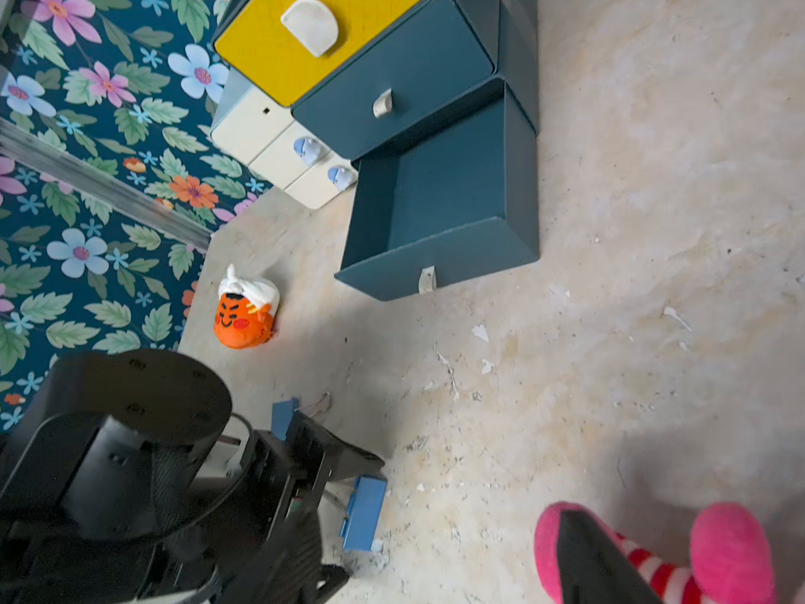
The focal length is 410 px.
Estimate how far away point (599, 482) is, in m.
0.243
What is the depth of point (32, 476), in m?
0.146
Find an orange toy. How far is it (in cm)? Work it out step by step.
Position in the image: (249, 300)
Opposite edges: (219, 303), (274, 315)
Size in the image = √((274 - 219)² + (315 - 303)²) = 56 px
Real size ≈ 7.6 cm
Depth = focal length × real size / size in the image = 410 × 7.6 / 56 = 55.6 cm
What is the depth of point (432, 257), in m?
0.344
